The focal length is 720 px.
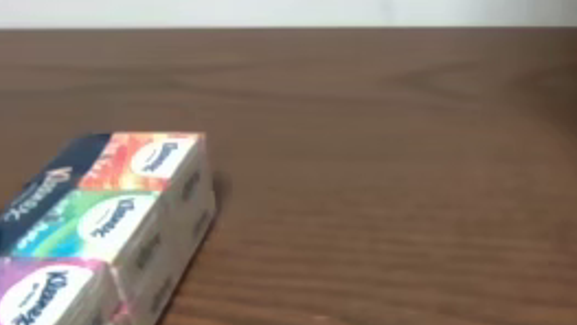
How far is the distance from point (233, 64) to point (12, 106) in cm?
16.3

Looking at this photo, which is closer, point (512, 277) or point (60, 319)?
point (60, 319)

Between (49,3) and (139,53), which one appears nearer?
(139,53)

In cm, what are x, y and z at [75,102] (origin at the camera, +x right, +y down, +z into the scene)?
(-15.3, -4.5, 56.1)

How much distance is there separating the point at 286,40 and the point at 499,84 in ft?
0.638

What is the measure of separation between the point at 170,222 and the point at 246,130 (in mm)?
146

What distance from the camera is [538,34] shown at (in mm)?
570

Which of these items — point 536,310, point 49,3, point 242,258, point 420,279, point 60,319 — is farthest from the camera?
point 49,3

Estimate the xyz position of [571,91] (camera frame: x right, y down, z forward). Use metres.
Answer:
(0.203, -0.051, 0.487)

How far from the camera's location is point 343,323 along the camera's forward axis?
1.096 feet

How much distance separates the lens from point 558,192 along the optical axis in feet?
1.285

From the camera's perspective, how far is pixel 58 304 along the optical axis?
0.940ft

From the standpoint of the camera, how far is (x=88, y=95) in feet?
1.855

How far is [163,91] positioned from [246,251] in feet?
0.692

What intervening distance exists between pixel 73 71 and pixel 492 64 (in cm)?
33.4

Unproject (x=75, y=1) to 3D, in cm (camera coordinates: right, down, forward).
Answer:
(-18.6, -14.5, 67.5)

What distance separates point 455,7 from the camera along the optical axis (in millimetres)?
593

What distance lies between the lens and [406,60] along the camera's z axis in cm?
55.7

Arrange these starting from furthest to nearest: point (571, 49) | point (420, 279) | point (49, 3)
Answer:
point (49, 3)
point (571, 49)
point (420, 279)

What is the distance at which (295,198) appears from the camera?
42.2cm

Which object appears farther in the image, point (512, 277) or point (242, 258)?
point (242, 258)

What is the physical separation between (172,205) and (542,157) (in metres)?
0.223

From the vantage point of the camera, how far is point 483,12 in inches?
23.19
